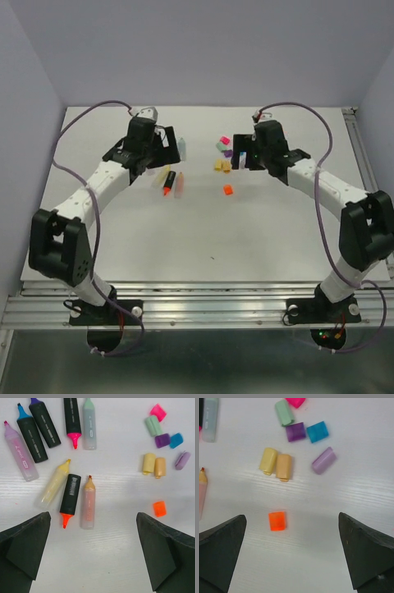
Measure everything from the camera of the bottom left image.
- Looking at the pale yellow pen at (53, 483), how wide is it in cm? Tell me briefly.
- 2.4 centimeters wide.
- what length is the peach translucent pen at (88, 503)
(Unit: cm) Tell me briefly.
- Approximately 10.2 centimeters.
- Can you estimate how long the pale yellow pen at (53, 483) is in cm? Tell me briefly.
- About 10.2 centimeters.
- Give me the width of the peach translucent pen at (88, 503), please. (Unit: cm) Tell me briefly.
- It measures about 2.3 centimeters.
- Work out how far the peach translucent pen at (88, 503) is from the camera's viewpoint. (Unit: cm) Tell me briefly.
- It's about 29.8 centimeters away.
